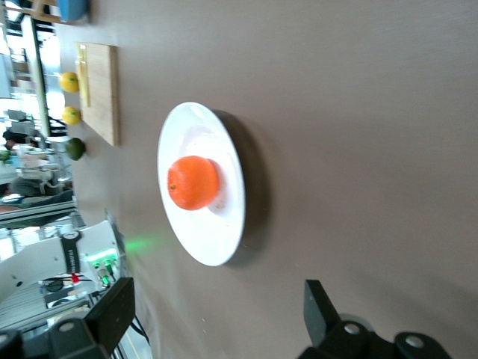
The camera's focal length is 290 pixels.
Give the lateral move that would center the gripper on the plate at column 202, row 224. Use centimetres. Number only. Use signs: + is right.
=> -4.6
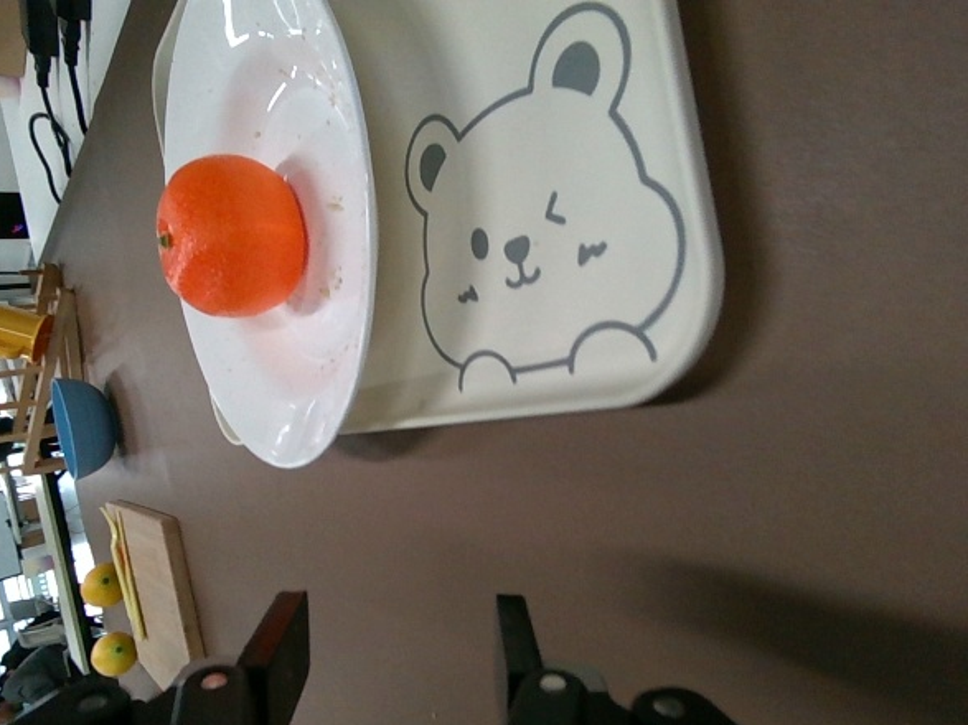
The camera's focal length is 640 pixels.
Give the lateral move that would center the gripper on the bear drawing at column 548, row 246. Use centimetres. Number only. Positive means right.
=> 4.3
